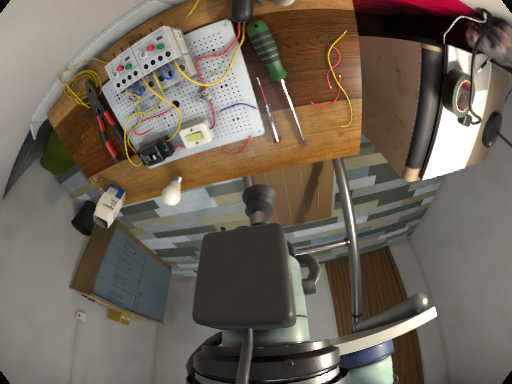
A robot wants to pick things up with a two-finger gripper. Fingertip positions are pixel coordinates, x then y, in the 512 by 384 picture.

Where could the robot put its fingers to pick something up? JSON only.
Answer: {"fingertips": [[252, 55], [281, 44]]}

